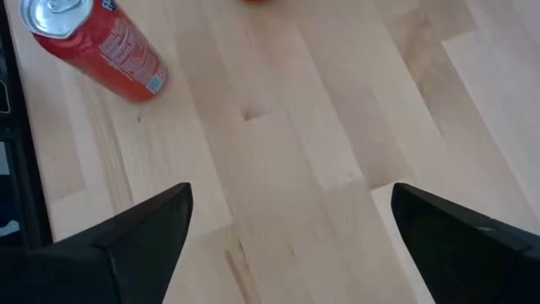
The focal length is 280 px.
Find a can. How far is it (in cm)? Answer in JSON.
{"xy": [85, 30], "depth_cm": 19.9}
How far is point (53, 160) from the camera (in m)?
0.307
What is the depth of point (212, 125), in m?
0.302
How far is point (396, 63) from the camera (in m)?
0.304
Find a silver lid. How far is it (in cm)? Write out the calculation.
Location: (53, 17)
Opposite edges: (22, 19), (86, 19)
Apparent size = 86 - 22 = 64 px
Real size ≈ 4.6 cm
Depth = focal length × real size / apparent size = 280 × 4.6 / 64 = 20.1 cm
